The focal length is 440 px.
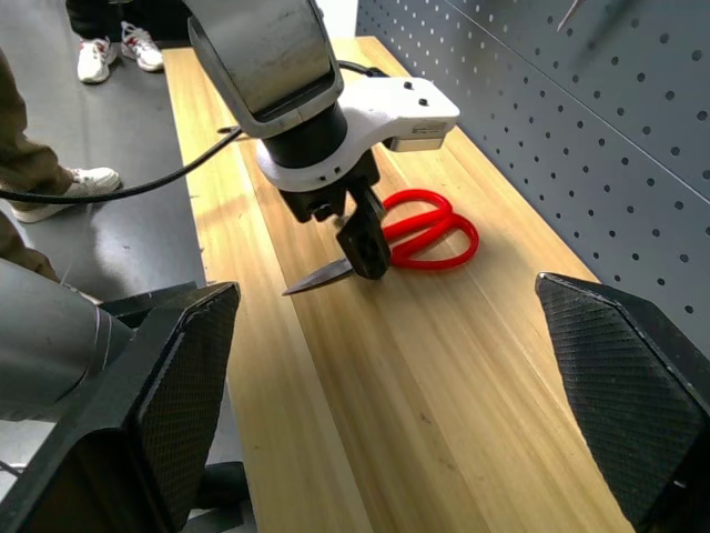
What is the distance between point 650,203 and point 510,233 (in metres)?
0.106

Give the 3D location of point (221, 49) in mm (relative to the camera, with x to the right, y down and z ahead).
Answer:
(-51, -85, 172)

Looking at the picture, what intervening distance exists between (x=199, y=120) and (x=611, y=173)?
390 millimetres

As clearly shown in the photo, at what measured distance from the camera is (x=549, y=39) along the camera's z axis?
13.78 inches

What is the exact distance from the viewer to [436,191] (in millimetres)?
410

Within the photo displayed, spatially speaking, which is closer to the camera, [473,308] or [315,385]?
[315,385]

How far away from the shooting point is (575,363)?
8.8 cm

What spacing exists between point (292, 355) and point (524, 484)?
154 mm

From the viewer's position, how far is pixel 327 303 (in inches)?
12.23

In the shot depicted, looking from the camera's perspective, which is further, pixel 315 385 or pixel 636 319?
pixel 315 385

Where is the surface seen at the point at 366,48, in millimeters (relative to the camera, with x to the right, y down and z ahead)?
(25, -304, 614)

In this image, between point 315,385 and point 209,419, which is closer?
point 209,419

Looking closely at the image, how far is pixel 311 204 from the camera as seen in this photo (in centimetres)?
26.9

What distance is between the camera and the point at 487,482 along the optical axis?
23.9cm

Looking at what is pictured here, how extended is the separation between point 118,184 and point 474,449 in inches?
53.40

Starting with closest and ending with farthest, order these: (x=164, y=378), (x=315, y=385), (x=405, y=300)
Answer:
(x=164, y=378), (x=315, y=385), (x=405, y=300)

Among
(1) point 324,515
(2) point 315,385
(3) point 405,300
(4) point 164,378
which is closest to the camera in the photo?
(4) point 164,378

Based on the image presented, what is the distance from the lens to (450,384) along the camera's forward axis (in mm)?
277

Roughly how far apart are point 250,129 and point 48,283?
213mm

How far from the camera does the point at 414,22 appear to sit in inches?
21.08

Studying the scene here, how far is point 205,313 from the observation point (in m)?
0.080

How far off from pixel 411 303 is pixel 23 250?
0.928m

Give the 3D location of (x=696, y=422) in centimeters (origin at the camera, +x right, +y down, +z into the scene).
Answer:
(4.7, 2.2, 5.8)
